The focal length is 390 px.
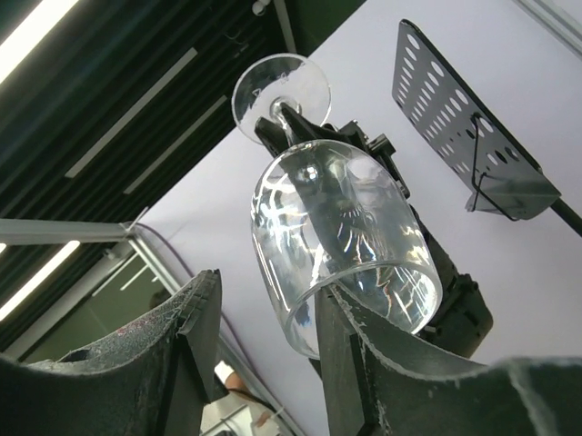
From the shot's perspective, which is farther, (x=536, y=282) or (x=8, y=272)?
(x=8, y=272)

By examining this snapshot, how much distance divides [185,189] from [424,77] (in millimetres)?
621

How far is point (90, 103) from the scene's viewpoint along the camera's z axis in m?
2.112

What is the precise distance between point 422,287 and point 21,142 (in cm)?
237.6

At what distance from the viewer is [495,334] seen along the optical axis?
0.844 m

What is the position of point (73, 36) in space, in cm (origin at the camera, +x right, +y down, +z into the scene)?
(-98.9, -82.4, 173.7)

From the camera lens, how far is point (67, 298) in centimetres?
392.6

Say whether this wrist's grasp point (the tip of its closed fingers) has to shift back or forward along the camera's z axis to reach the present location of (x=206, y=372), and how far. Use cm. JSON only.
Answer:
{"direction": "back", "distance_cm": 4.0}

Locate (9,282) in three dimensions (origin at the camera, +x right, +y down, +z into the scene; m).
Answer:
(-2.260, 0.515, 3.039)

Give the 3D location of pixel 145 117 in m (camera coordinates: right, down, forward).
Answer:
(-0.947, -0.651, 2.513)

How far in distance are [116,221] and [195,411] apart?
357.3 cm

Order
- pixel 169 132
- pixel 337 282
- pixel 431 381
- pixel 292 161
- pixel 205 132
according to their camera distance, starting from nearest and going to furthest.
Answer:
pixel 431 381 → pixel 337 282 → pixel 292 161 → pixel 169 132 → pixel 205 132

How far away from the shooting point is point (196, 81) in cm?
259.2

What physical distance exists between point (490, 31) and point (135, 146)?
237.3 cm

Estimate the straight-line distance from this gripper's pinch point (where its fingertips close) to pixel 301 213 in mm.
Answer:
27

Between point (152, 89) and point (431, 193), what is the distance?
2009 mm

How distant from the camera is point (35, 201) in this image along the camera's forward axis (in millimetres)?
2375

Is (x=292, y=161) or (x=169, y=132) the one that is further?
(x=169, y=132)

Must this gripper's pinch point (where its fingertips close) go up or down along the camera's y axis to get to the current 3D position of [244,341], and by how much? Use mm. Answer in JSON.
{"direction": "down", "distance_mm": 264}

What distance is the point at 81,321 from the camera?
3.924 meters

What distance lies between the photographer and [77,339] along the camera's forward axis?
3923 millimetres

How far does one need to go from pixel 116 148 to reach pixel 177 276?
1.951 meters

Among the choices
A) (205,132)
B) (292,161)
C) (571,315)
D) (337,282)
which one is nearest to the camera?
(337,282)

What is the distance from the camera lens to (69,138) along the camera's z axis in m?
2.192

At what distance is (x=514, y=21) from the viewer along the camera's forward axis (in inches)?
34.03

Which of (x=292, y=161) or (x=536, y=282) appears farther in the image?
(x=536, y=282)

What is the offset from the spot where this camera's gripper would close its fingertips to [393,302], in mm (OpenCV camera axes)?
(47, 9, -6)
